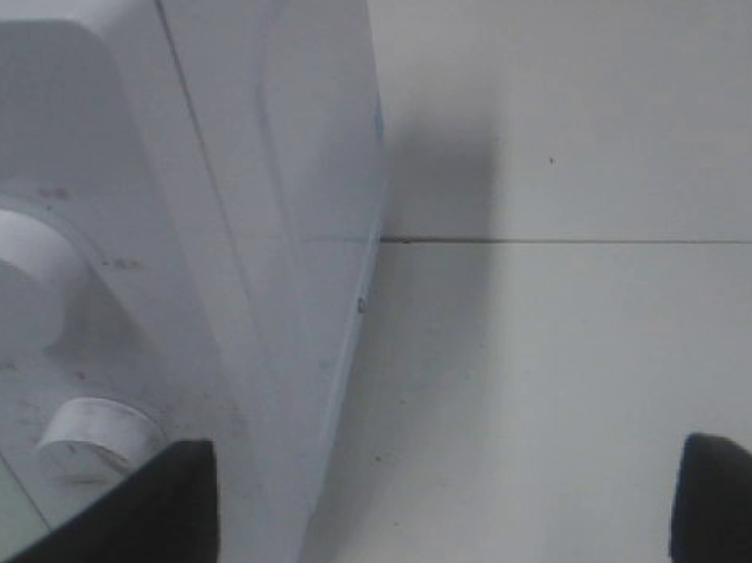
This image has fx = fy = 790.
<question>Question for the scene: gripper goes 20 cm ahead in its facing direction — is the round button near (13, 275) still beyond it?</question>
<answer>no</answer>
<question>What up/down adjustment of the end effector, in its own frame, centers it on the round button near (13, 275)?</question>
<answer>up by 0.4 cm</answer>
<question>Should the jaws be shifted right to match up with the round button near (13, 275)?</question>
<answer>no</answer>
